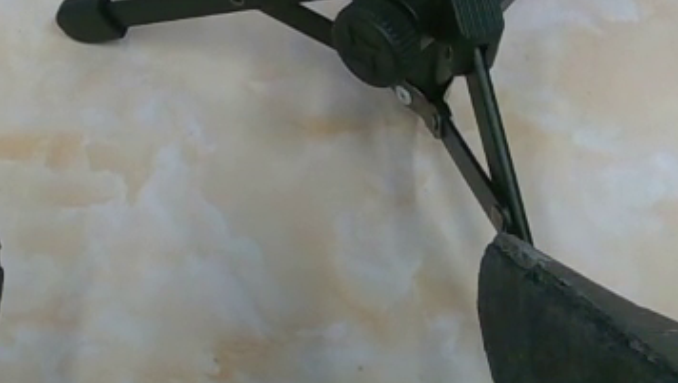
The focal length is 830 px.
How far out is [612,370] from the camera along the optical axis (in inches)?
3.99

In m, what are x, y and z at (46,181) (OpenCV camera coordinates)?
(-0.086, -0.003, 0.234)

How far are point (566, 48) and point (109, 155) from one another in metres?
0.143

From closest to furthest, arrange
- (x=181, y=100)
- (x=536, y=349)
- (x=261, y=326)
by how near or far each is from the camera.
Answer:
(x=536, y=349) → (x=261, y=326) → (x=181, y=100)

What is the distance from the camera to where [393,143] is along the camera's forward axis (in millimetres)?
244

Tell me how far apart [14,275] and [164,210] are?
46mm

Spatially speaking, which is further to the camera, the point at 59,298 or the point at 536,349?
the point at 59,298

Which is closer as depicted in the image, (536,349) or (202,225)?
(536,349)

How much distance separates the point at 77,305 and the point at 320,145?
0.272 feet

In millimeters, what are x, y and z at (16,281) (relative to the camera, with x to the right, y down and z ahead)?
(-90, 25, 220)

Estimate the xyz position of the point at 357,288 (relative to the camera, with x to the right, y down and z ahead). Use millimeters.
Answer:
(4, 26, 223)

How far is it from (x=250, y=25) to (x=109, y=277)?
9.3 centimetres

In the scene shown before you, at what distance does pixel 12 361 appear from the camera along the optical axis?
0.210m

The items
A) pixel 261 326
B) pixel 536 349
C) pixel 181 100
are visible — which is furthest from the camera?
pixel 181 100

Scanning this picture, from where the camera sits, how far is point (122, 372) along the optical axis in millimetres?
210

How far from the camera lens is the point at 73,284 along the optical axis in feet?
0.723

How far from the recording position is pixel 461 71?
0.196m

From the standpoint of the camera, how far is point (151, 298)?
0.220 m

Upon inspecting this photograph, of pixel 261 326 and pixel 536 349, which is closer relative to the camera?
pixel 536 349

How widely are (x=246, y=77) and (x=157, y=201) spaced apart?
49 millimetres

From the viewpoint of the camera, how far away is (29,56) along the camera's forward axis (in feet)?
0.833

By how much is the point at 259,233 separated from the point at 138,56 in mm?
73

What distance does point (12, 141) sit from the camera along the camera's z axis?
0.240 m
